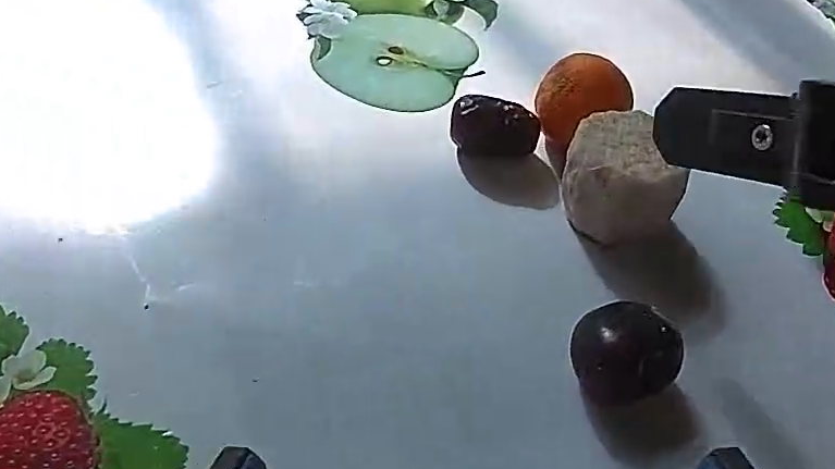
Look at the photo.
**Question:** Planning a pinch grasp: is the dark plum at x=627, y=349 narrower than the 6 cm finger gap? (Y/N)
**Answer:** Y.

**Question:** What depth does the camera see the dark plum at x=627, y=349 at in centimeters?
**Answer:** ~15.0 cm.

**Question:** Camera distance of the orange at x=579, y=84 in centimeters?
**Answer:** ~19.1 cm.

